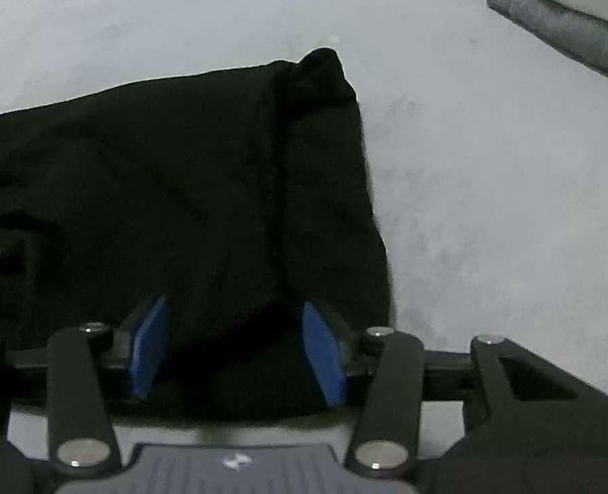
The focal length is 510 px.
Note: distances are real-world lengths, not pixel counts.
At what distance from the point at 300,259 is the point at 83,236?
88 mm

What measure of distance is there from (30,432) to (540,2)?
1.157 feet

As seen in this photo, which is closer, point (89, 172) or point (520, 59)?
point (89, 172)

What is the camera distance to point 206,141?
0.226 m

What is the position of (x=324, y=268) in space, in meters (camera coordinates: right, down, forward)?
(0.007, 0.007, 0.175)

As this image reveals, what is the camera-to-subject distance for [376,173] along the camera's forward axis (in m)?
0.234

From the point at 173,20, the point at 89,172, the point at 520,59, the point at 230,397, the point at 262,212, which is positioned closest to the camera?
the point at 230,397

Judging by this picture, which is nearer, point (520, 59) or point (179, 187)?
point (179, 187)

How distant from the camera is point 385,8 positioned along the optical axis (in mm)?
322

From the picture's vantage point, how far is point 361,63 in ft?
0.935

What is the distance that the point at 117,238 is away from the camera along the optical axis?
0.189m

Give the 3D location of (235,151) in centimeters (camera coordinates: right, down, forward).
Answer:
(-3.0, -4.2, 21.9)

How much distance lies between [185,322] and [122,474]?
0.108 m

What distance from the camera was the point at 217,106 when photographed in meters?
0.234

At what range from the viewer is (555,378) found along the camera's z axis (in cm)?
8.1

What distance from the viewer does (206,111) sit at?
0.234 m

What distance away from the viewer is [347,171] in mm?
221

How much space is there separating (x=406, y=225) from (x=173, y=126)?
0.117 metres

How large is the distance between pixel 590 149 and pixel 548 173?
0.111 ft

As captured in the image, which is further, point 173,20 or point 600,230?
point 173,20

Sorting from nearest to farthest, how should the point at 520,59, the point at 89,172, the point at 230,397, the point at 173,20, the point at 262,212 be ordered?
1. the point at 230,397
2. the point at 262,212
3. the point at 89,172
4. the point at 520,59
5. the point at 173,20

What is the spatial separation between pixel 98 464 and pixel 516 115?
25.6cm

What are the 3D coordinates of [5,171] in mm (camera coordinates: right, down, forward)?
(-151, -36, 226)
